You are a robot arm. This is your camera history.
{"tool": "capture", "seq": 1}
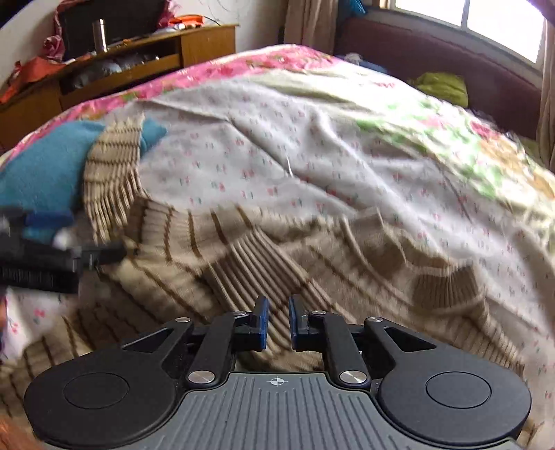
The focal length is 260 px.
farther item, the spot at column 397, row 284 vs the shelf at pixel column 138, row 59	The shelf at pixel column 138, row 59
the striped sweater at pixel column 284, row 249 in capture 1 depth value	8.7in
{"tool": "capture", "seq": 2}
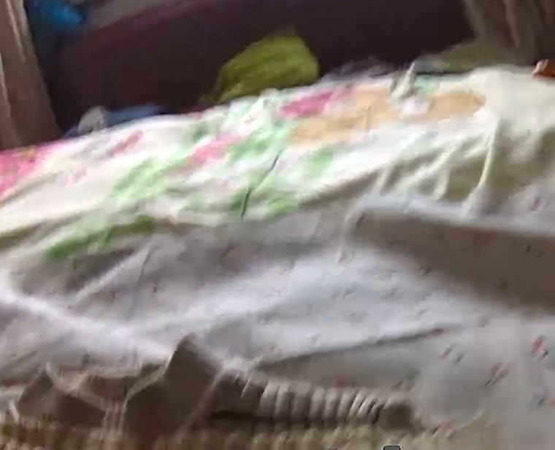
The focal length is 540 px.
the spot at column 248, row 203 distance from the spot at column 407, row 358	11.1in
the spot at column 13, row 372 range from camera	14.9in
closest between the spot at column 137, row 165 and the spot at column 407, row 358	The spot at column 407, row 358
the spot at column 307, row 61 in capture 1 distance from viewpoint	33.6in
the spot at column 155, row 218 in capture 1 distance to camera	8.2in
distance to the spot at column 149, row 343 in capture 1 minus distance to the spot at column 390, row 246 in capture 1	-5.9in
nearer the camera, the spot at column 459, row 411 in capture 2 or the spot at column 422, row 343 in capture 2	The spot at column 459, row 411 in capture 2
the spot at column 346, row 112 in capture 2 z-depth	32.1in
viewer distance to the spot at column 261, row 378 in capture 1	2.2in
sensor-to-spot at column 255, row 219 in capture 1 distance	10.1in
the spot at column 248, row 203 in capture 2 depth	20.9in
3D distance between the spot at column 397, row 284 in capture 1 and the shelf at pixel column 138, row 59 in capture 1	55.0in
